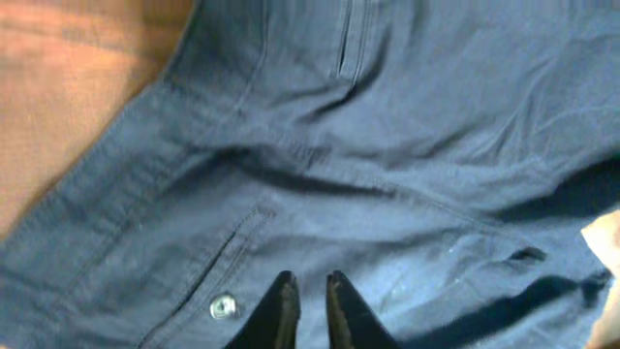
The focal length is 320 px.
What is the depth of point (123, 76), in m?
0.174
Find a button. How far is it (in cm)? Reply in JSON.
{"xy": [224, 305], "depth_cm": 22.2}
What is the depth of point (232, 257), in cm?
21.7
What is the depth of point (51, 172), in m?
0.173
